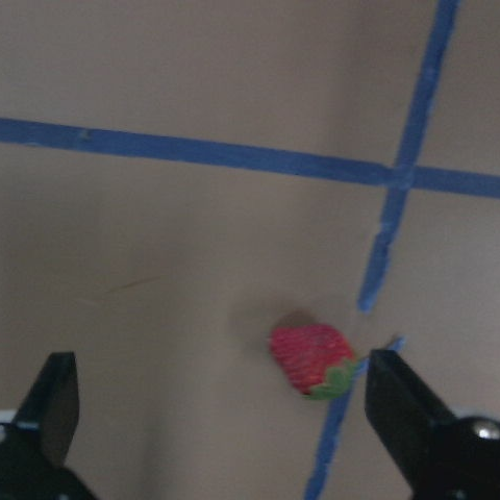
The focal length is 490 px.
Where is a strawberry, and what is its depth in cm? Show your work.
Pixel: (315, 354)
Edges: (277, 361), (355, 361)
Size in pixels = 355 - 277 = 78 px
True size ≈ 3.6 cm
Depth = focal length * true size / size in pixels = 490 * 3.6 / 78 = 22.6 cm
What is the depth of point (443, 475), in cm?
8.2
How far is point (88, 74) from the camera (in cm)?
19.8
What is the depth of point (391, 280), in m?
0.226
